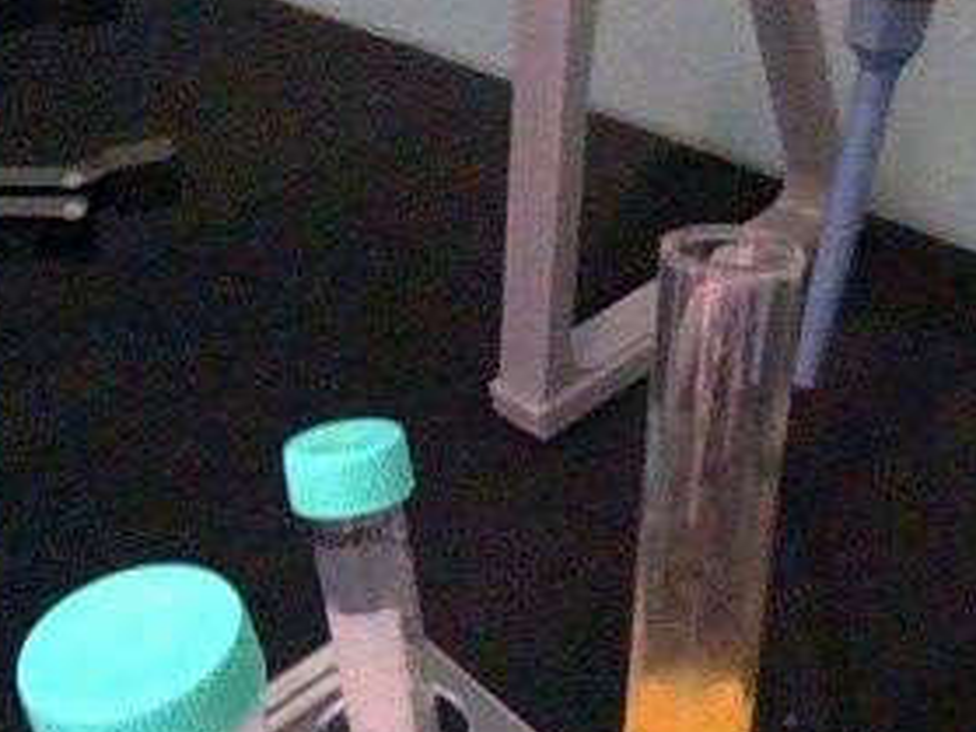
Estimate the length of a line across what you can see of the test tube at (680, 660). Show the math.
True size ~ 1.8 cm
Edge pixels: (632, 655), (757, 670)
Apparent size = sqrt((757 - 632)**2 + (670 - 655)**2) = 126 px
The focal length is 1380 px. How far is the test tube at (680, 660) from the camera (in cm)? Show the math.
Distance from the camera = focal length * true size / apparent size = 1380 * 1.8 / 126 = 19.7 cm
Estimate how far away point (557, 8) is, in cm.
37.6
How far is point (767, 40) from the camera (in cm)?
46.1
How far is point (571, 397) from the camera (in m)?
0.43
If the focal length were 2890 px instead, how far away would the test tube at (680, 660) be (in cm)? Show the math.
Distance from the camera = focal length * true size / apparent size = 2890 * 1.8 / 126 = 41.3 cm
